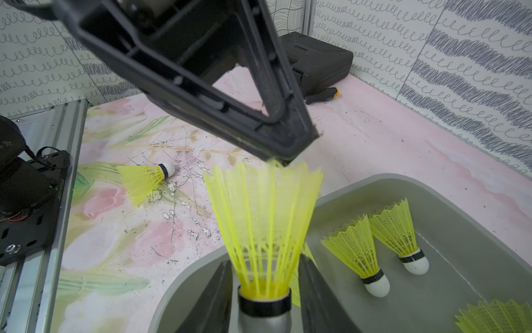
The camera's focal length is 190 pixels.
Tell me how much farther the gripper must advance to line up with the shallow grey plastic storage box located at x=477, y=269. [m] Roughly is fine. 0.08 m
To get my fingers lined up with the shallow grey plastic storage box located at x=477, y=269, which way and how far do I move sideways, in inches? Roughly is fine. 10 in to the right
